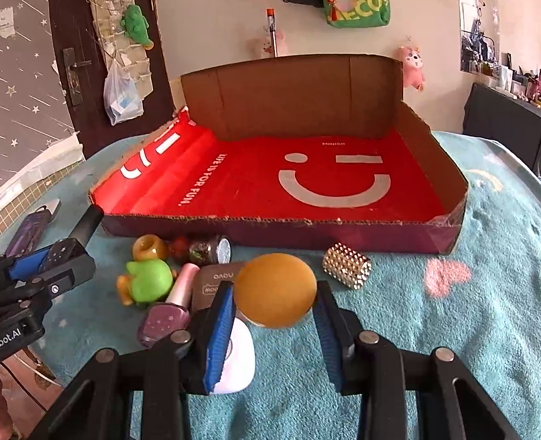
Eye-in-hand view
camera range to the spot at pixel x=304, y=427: 108 mm
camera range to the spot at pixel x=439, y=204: 200 mm
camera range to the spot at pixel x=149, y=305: 171 mm
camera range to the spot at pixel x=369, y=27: 951 mm
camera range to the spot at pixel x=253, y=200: 279 mm
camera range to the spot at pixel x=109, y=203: 261 mm
